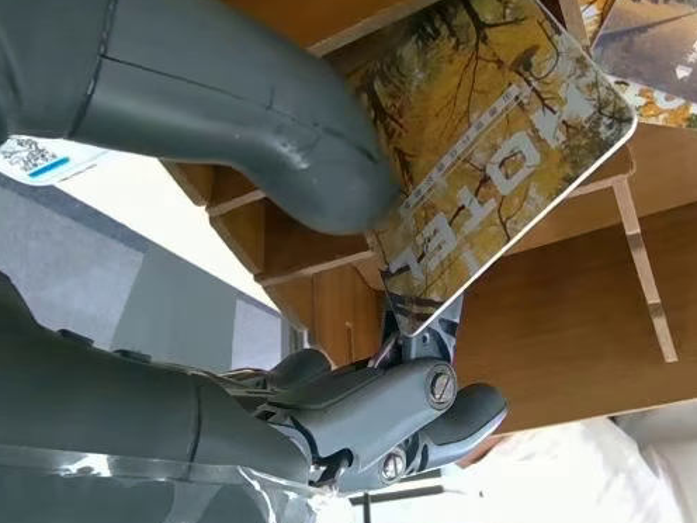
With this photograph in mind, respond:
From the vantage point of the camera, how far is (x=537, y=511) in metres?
0.55

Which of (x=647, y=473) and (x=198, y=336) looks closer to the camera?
(x=647, y=473)

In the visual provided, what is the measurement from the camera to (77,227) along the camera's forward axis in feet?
6.07

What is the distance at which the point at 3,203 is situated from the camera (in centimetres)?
167.6

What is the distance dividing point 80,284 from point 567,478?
193.6 cm

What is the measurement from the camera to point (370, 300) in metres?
0.24

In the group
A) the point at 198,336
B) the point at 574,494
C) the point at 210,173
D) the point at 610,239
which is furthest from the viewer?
the point at 198,336

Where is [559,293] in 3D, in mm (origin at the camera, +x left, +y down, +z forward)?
(-73, 11, 206)

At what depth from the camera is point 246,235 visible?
173 millimetres

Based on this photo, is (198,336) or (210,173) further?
(198,336)

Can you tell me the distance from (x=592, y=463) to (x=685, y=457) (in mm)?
108

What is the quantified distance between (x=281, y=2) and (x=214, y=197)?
0.05 m

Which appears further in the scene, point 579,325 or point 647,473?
point 647,473

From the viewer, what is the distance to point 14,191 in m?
1.65

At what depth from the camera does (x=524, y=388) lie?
0.20 meters

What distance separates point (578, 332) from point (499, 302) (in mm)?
30

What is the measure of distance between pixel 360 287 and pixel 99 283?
6.917ft

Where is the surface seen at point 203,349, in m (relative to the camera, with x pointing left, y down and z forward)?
(0.320, 0.194, 1.353)

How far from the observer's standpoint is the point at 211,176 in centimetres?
16.4

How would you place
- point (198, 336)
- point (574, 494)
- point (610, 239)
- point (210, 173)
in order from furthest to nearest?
point (198, 336) → point (574, 494) → point (610, 239) → point (210, 173)

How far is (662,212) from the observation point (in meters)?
0.20

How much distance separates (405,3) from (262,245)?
8.3 centimetres

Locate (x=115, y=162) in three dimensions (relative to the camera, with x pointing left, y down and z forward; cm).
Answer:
(10.9, -4.7, 28.8)
